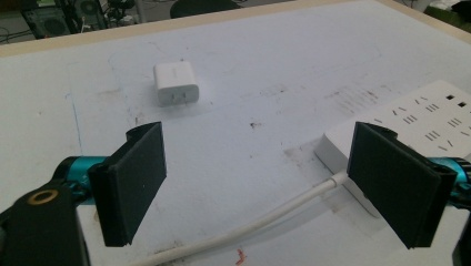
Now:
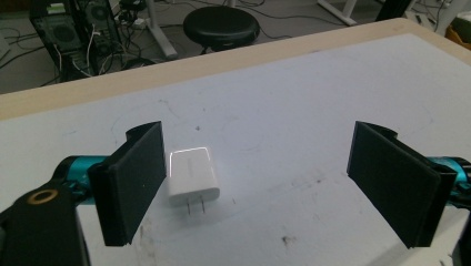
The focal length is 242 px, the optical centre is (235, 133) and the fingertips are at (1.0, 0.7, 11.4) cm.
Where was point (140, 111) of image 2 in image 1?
[132, 49]
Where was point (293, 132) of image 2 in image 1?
[262, 61]
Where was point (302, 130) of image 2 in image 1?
[270, 60]
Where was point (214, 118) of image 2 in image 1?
[196, 53]
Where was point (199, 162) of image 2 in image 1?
[182, 70]
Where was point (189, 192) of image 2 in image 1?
[174, 87]
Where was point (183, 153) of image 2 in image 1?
[169, 65]
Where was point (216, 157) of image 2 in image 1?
[197, 77]
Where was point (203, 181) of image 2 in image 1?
[186, 80]
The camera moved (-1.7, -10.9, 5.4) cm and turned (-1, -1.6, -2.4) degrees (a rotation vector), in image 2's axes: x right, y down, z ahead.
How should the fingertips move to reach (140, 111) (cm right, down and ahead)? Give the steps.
Match in image 1: (132, 49)
Lens distortion: small
Corrected for the turn = (132, 49) rotated by (1, 1.6, 2.4) degrees = (143, 41)
Shift in y = 41 - 111 = -70 px
Pixels from centre = 41 - 133 = -92 px
Depth = (focal length · move down - pixels from centre · move ahead) / shift = (242 · (-10.9) - (-92) · 5.4) / (-70) = (-2637.8 - (-496.8)) / (-70) = -2141 / (-70) = 30.6 cm
Right of the camera = (x - centre x) · depth / focal length = (140 - 235) · 30.6 / 242 = -12.0 cm
Down from the camera = (y - centre y) · depth / focal length = (111 - 133) · 30.6 / 242 = -2.8 cm
From the fingertips = (right, down, depth) - fingertips = (-12.0, -2.8, 30.6) - (1.0, 0.7, 11.4) = (-13.0, -3.5, 19.2) cm
Would the fingertips close on that exact spot? no
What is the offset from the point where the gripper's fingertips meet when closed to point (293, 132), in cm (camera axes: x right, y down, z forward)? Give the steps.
Match in image 1: (262, 61)
Lens distortion: small
Corrected for the turn = (262, 61) rotated by (1, 1.6, 2.4) degrees = (272, 57)
Shift in y = 57 - 132 = -75 px
Pixels from centre = 57 - 133 = -76 px
Depth = (focal length · move down - pixels from centre · move ahead) / shift = (242 · (-10.9) - (-76) · 5.4) / (-75) = (-2637.8 - (-410.4)) / (-75) = -2227.4 / (-75) = 29.7 cm
Right of the camera = (x - centre x) · depth / focal length = (293 - 235) · 29.7 / 242 = 7.1 cm
Down from the camera = (y - centre y) · depth / focal length = (132 - 133) · 29.7 / 242 = -0.1 cm
From the fingertips = (right, down, depth) - fingertips = (7.1, -0.1, 29.7) - (1.0, 0.7, 11.4) = (6.1, -0.8, 18.3) cm
Would the fingertips close on that exact spot? no
